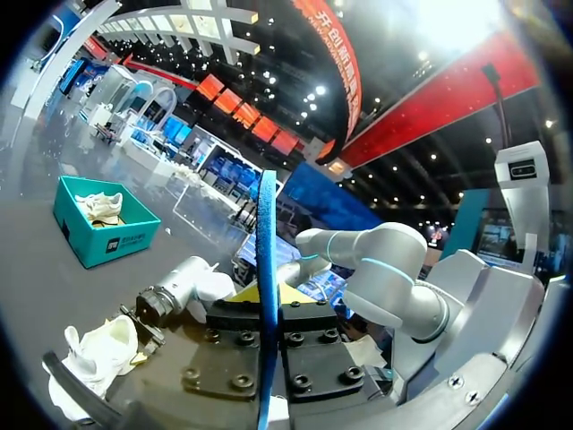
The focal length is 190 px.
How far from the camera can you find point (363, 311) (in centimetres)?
27.9

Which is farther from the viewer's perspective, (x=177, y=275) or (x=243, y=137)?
(x=243, y=137)

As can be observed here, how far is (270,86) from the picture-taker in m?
5.495

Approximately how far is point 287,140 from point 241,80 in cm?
301.9

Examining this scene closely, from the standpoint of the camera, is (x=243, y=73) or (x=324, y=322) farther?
(x=243, y=73)

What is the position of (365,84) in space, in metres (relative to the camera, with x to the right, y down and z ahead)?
(2.166, -3.269, 3.603)

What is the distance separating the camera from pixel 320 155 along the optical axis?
690.4 cm

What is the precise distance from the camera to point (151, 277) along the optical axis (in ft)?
1.746

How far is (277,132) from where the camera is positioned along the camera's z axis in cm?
675.2

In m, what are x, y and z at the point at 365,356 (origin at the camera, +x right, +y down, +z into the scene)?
(0.873, 1.452, 1.373)

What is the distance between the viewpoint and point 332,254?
0.484 metres

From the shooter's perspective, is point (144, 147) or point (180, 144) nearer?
point (144, 147)

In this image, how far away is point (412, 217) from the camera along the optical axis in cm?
662.7

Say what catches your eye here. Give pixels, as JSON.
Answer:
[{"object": "insole", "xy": [267, 232]}]

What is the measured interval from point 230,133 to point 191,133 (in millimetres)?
1516

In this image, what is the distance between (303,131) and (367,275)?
737.4 cm

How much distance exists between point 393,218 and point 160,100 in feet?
31.083

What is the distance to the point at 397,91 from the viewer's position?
124.90 inches
